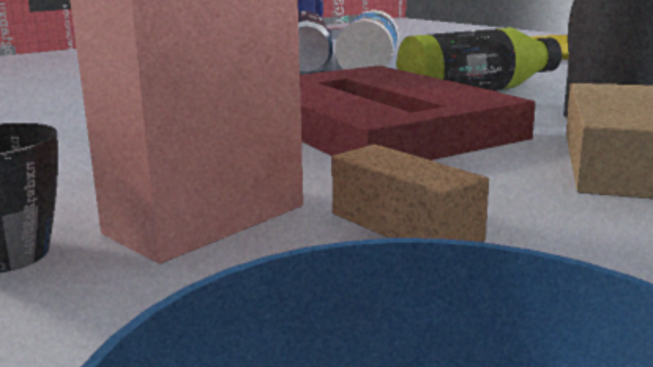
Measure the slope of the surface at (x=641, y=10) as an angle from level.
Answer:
90 degrees
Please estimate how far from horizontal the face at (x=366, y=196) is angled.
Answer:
90 degrees
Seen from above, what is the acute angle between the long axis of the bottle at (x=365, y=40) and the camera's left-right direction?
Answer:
81 degrees
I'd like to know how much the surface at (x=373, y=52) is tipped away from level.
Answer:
90 degrees
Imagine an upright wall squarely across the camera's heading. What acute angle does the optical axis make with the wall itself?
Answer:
70 degrees
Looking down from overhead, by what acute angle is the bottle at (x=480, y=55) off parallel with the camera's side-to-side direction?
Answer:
22 degrees
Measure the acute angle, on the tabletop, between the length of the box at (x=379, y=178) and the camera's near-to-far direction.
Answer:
40 degrees
